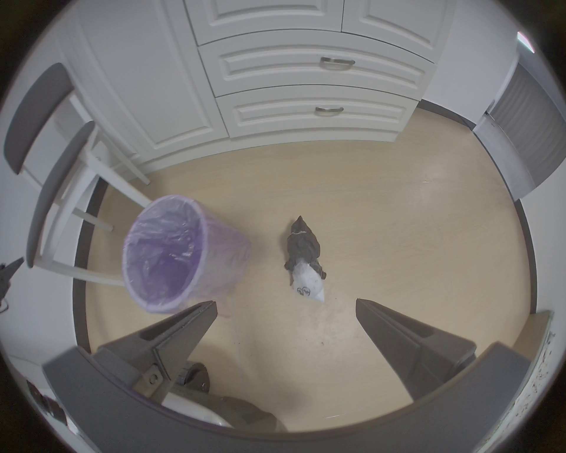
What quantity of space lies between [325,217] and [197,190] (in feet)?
1.70

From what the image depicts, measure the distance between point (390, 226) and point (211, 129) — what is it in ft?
2.53

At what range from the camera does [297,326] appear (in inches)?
15.24

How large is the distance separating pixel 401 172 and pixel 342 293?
585 mm

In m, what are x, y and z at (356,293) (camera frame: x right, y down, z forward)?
(0.219, 0.198, 0.409)

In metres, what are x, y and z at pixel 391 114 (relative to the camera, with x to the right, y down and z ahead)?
(0.458, -0.475, 0.467)

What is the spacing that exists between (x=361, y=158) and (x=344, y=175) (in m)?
0.14

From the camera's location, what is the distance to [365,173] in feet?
1.84

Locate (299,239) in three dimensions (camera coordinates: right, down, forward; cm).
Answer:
(4.1, 3.0, 37.1)

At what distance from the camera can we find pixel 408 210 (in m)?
0.49

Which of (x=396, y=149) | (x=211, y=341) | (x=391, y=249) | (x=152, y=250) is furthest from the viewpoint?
(x=396, y=149)

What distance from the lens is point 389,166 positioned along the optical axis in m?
0.57

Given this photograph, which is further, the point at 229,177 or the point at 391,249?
the point at 229,177

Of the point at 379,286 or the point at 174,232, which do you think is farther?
the point at 379,286

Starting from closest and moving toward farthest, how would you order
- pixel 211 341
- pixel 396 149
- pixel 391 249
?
pixel 211 341, pixel 391 249, pixel 396 149

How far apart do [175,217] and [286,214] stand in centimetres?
33.1

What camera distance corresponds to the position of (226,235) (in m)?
0.28

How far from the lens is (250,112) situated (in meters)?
0.47

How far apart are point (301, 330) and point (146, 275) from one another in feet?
1.37

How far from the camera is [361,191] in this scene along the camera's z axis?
1.738ft

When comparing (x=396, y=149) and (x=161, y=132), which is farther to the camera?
(x=396, y=149)

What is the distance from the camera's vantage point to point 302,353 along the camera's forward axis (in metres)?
0.36

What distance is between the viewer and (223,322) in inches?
15.59
